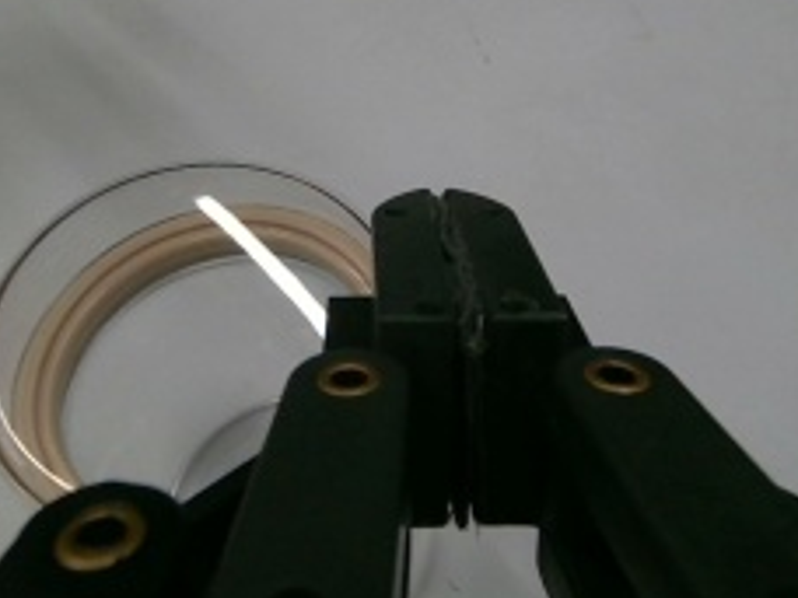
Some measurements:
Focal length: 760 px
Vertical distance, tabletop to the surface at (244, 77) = 0 centimetres
